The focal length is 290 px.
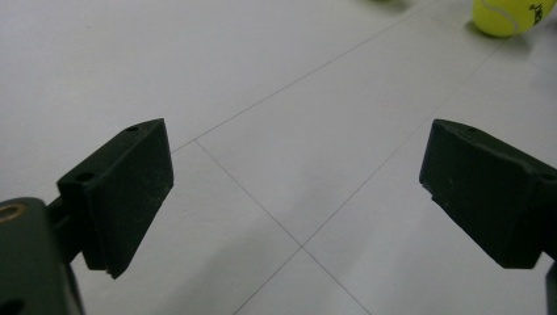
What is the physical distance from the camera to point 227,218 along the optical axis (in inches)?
5.79

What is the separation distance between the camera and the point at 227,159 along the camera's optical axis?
0.558ft

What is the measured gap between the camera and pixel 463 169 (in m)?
0.063

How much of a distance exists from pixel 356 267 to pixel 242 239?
2.27 inches

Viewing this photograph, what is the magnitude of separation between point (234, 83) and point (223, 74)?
0.013 metres

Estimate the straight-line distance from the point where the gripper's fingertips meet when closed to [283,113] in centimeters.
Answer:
9.6

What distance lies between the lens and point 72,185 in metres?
0.060

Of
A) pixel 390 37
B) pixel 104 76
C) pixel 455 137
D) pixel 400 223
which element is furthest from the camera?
pixel 390 37

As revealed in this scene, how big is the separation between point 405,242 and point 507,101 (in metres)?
0.180

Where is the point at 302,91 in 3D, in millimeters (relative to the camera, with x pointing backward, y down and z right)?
(-217, -51, 19)

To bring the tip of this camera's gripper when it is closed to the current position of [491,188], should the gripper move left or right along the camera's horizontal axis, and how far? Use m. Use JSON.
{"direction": "right", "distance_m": 0.037}

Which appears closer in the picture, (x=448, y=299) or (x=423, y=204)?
(x=448, y=299)

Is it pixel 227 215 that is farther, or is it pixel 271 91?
pixel 271 91

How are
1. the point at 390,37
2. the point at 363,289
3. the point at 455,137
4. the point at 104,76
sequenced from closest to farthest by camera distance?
the point at 455,137 → the point at 363,289 → the point at 104,76 → the point at 390,37

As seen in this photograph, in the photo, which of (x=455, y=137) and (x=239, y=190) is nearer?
(x=455, y=137)

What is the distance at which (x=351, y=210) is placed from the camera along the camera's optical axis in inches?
6.23

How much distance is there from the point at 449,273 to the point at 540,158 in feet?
0.425

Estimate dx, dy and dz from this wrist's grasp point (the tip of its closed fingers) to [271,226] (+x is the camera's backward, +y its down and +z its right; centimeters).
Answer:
(-4.0, 4.0, -0.8)

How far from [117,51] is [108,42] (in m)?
0.016

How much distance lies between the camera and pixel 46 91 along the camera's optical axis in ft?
0.614

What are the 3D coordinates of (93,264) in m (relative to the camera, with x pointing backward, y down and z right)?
(-0.066, 0.025, -0.043)

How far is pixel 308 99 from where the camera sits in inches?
8.35

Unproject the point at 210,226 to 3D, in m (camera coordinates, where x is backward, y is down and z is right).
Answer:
(-0.143, 0.035, -0.034)

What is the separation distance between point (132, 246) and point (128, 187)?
0.050 feet

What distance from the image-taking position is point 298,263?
5.40 inches

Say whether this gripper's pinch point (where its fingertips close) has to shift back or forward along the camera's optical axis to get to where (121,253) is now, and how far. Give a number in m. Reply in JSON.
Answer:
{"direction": "back", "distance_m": 0.040}

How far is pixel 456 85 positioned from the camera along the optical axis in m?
0.245
